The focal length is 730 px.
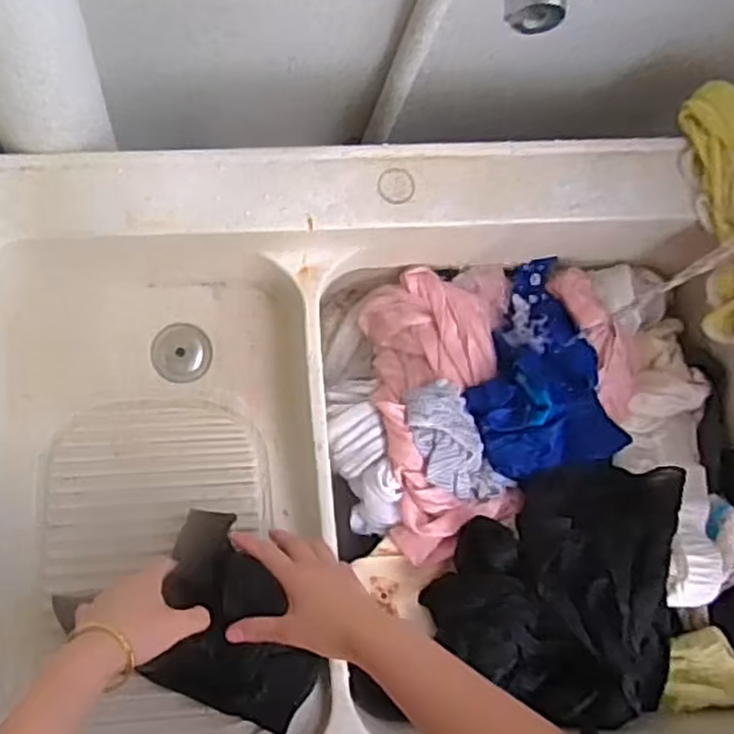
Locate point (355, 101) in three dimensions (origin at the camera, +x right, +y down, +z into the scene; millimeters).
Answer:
(-18, -284, 819)

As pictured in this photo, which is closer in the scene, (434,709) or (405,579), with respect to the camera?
(434,709)

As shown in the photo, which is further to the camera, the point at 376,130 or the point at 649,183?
the point at 376,130

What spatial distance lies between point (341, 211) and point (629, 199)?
278 millimetres

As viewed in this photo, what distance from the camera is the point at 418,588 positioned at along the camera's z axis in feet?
2.373

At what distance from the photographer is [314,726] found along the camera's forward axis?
62.0cm

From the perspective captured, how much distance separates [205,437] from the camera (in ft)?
2.429

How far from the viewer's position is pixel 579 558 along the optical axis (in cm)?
69.4

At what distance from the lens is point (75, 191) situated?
0.649 meters

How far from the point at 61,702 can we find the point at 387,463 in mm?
388

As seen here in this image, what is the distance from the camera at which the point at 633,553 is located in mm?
693

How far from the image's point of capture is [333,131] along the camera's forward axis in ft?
2.786

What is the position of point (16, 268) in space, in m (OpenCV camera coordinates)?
(-0.351, -0.099, 0.699)

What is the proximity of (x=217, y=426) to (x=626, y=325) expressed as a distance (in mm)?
451

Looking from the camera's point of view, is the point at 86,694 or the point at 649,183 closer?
the point at 86,694

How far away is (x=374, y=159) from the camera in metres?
0.708

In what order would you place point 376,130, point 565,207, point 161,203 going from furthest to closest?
point 376,130, point 565,207, point 161,203

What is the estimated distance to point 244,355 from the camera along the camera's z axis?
0.772 metres

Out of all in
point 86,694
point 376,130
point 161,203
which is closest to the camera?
point 86,694

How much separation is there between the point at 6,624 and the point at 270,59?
1.974 feet

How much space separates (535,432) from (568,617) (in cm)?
17.6

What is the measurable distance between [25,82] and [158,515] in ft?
1.315

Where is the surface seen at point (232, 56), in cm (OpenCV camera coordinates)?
(-13.8, -31.0, 74.5)
